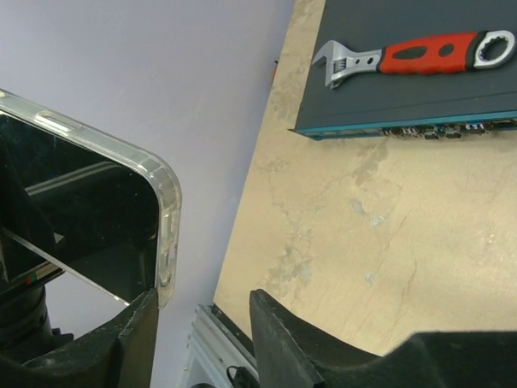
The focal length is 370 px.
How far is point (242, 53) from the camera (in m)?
0.705
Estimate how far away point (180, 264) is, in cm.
74.7
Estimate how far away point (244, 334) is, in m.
0.647
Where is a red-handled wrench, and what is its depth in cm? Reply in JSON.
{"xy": [449, 53], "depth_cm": 34.5}
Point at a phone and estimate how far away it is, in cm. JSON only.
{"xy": [101, 185], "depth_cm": 13.1}
